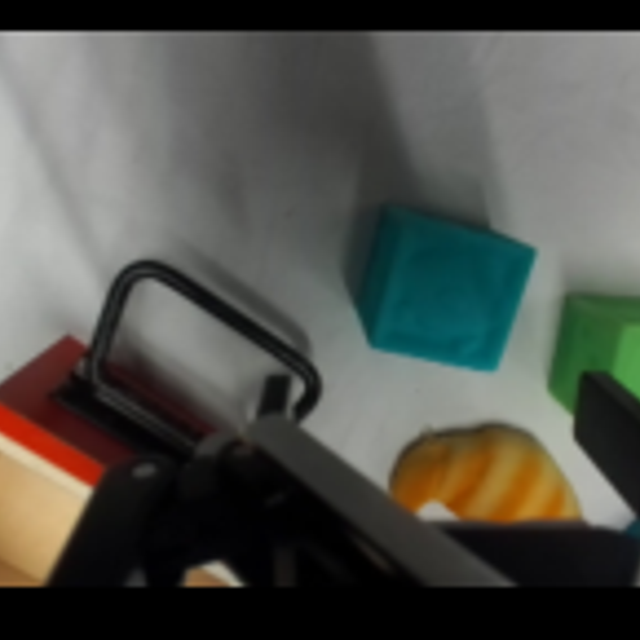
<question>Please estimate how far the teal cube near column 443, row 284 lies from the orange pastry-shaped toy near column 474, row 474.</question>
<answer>114 mm</answer>
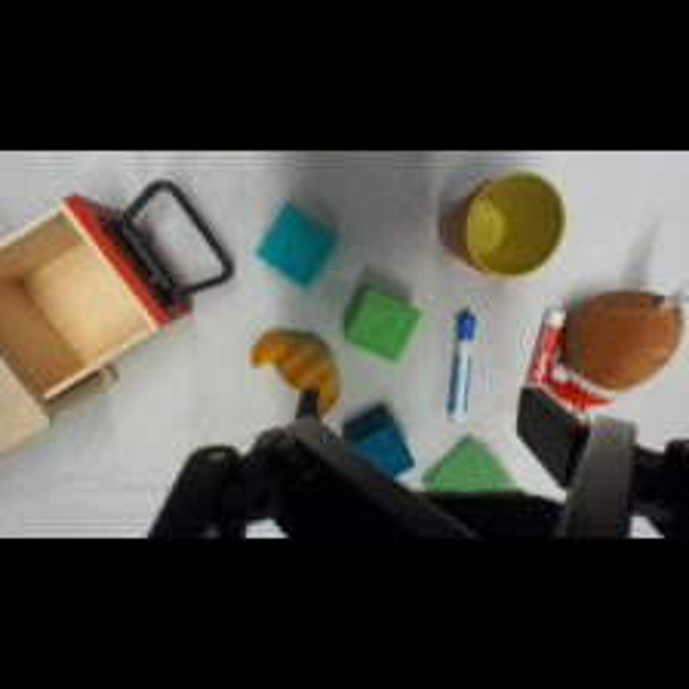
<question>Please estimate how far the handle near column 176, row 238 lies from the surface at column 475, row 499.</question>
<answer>382 mm</answer>
